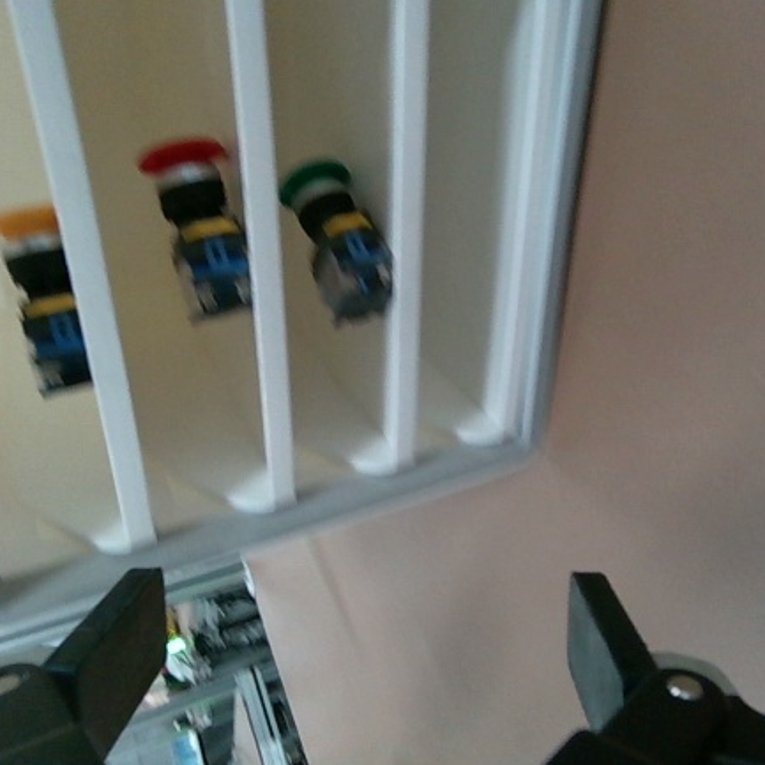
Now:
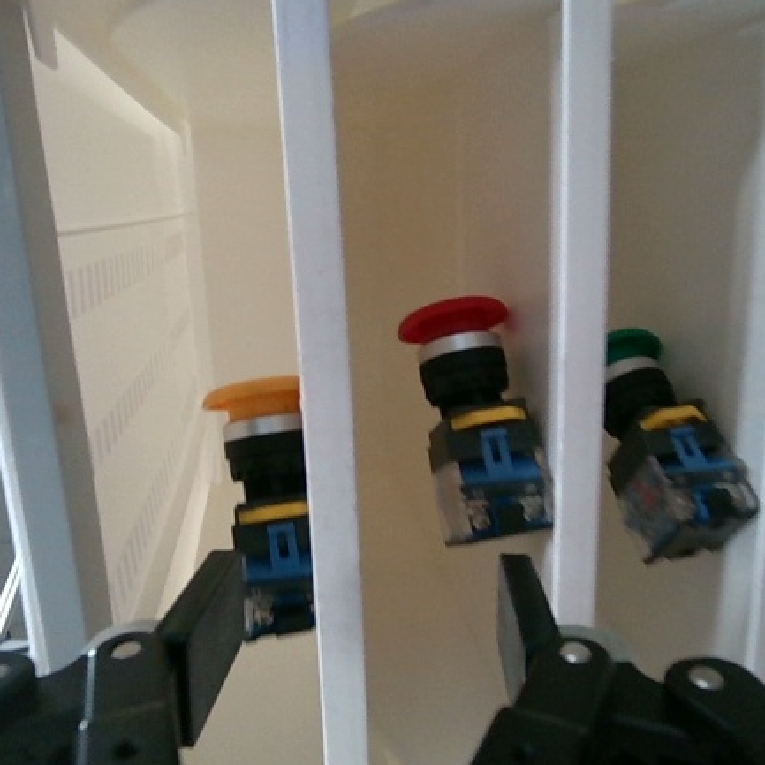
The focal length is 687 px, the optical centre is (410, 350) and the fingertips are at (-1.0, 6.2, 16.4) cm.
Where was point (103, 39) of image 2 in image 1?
out of view
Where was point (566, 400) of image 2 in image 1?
[253, 224]
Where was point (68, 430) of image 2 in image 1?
out of view
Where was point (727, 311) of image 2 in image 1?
[382, 148]
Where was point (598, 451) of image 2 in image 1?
[278, 257]
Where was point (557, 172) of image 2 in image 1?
[231, 52]
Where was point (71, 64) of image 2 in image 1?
out of view
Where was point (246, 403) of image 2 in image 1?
[15, 226]
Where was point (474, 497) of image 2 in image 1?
[203, 287]
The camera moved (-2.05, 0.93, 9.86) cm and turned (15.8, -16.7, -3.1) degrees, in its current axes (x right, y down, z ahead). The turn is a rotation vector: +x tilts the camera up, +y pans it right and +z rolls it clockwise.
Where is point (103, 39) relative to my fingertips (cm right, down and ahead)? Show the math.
Same point in image 1: out of view, so can't triangulate
Depth by eye: about 19.9 cm
Right of the camera = (x - centre x) * depth / focal length = (103 - 410) * 19.9 / 687 = -8.9 cm
Down from the camera = (y - centre y) * depth / focal length = (39 - 350) * 19.9 / 687 = -9.0 cm
From the fingertips = (right, down, depth) - fingertips = (-8.9, -9.0, 19.9) - (-1.0, 6.2, 16.4) = (-7.9, -15.2, 3.5) cm
Between the fingers? no
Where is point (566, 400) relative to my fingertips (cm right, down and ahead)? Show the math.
Same point in image 1: (253, 224)
Lens distortion: small
With the camera's turn undone = (253, 224) rotated by (-15.8, 16.7, 3.1) degrees = (459, 414)
Disparity in x = 459 - 566 = -107 px
Pixels from centre = 459 - 410 = 49 px
Depth = (focal length * move right - pixels from centre * move ahead) / disparity = (687 * (-2.05) - 49 * 9.86) / (-107) = (-1408.35 - 483.14) / (-107) = -1891.49 / (-107) = 17.7 cm
Right of the camera = (x - centre x) * depth / focal length = (566 - 410) * 17.7 / 687 = 4.0 cm
Down from the camera = (y - centre y) * depth / focal length = (400 - 350) * 17.7 / 687 = 1.3 cm
From the fingertips = (right, down, depth) - fingertips = (4.0, 1.3, 17.7) - (-1.0, 6.2, 16.4) = (5.0, -4.9, 1.3) cm
Between the fingers? no
